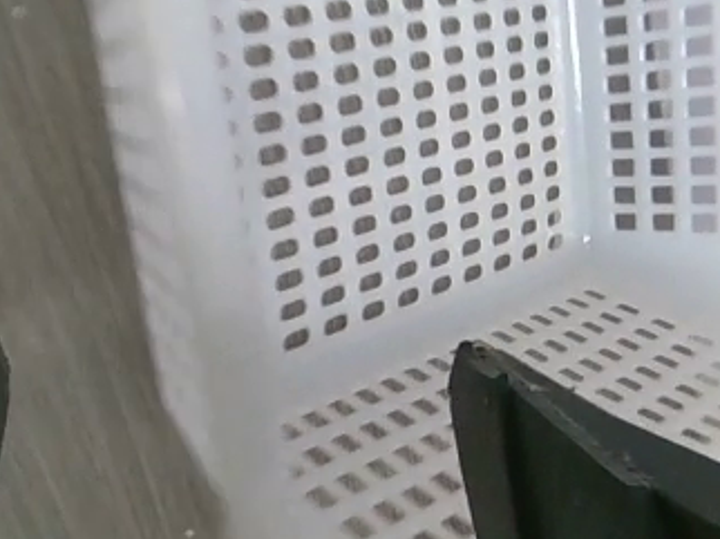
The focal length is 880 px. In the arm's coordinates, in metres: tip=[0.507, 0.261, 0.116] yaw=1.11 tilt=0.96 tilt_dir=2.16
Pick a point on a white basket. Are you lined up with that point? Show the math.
White basket: at (508, 36)
Spot straight below the gripper: (24, 309)
Offset right in the picture ≈ 0.172 m
Offset up in the picture ≈ 0.087 m
Picture right, in the arm's axes = (cos(yaw), sin(yaw)) = (cos(1.11), sin(1.11)) = (0.445, 0.896)
Picture up, in the arm's axes = (-sin(yaw), cos(yaw)) = (-0.896, 0.445)
Move = offset right * picture right + offset up * picture up = 0.172 * (0.445, 0.896) + 0.087 * (-0.896, 0.445) = (-0.001, 0.193) m
New position = tip + move = (0.507, 0.261) + (-0.001, 0.193) = (0.506, 0.454) m
Distance to move = sqrt((-0.001)^2 + 0.193^2) = 0.193 m
Lined up (within 0.02 m)? 0.193 >= 0.02, so no
